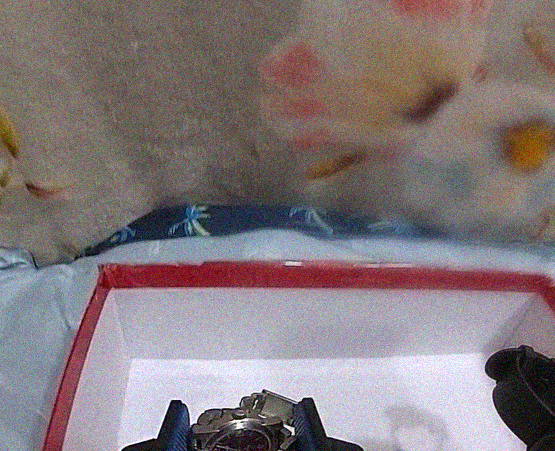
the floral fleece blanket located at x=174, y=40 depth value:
26.6 centimetres.
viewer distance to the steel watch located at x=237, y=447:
10.7 centimetres.
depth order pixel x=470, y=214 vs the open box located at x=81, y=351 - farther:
Pixel x=470, y=214.
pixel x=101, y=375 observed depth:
20.9 centimetres.
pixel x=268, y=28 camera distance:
26.7 centimetres.
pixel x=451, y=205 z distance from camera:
39.7 centimetres.
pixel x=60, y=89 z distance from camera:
27.5 centimetres.
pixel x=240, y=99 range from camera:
30.6 centimetres.
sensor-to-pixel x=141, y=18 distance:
25.1 centimetres.
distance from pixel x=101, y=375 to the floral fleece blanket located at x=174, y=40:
23.1 centimetres.
